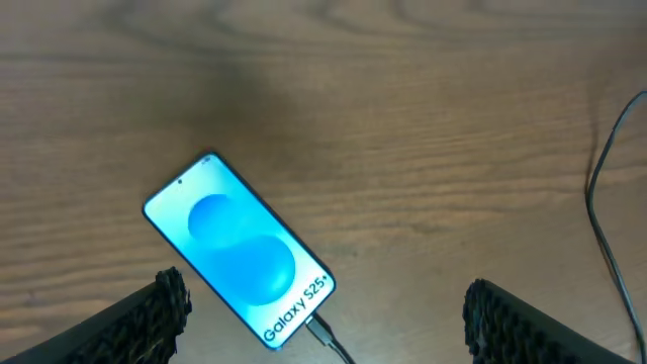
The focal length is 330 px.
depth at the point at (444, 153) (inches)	13.3
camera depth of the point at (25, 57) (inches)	10.9
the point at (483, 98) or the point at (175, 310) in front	point at (175, 310)
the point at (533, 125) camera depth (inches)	14.6
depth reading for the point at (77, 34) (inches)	11.4
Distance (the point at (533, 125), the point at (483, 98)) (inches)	2.6
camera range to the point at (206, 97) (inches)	11.8
